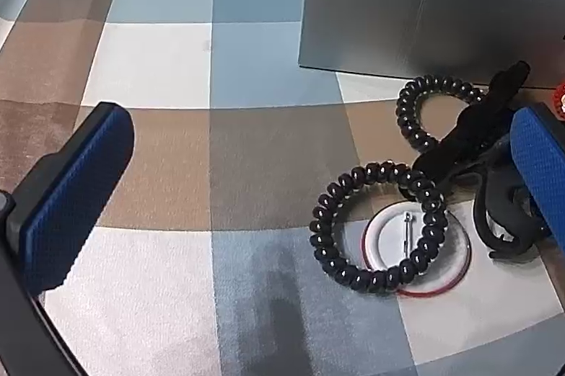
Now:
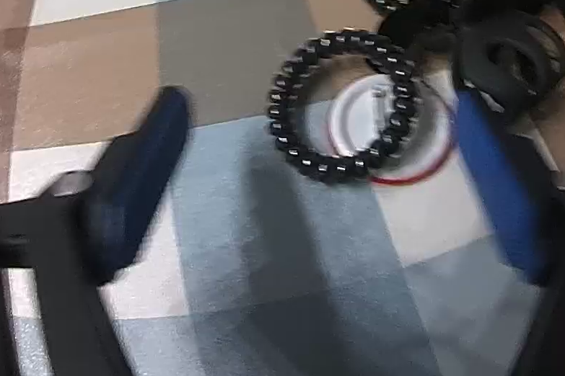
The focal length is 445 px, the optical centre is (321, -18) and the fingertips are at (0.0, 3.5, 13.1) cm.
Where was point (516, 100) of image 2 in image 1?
[527, 233]
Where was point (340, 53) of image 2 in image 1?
[379, 181]
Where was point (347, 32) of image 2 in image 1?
[387, 164]
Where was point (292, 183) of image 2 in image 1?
[326, 288]
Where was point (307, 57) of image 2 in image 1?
[350, 182]
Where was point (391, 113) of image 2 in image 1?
[421, 237]
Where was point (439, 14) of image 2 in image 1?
[469, 153]
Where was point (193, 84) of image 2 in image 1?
[241, 192]
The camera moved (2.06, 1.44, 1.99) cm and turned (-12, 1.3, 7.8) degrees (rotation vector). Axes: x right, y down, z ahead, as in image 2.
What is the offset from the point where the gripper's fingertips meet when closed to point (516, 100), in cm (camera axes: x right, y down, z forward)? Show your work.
In image 1: (527, 233)
Lens distortion: too large to triangulate
Depth ~ 12.2 cm
Right of the camera ~ 5.9 cm
Down from the camera ~ 3.6 cm
Offset = (right, down, depth) - fingertips = (5.9, 3.6, 12.2) - (0.0, 3.5, 13.1) = (5.9, 0.1, -0.9) cm
Between the fingers? no
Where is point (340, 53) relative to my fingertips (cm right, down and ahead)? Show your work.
In image 1: (379, 181)
Lens distortion: too large to triangulate
Depth ~ 15.3 cm
Right of the camera = (x - centre x) * depth / focal length = (340 - 321) * 15.3 / 445 = 0.7 cm
Down from the camera = (y - centre y) * depth / focal length = (53 - (-18)) * 15.3 / 445 = 2.4 cm
Offset = (right, down, depth) - fingertips = (0.7, 2.4, 15.3) - (0.0, 3.5, 13.1) = (0.7, -1.1, 2.2) cm
Between the fingers? no
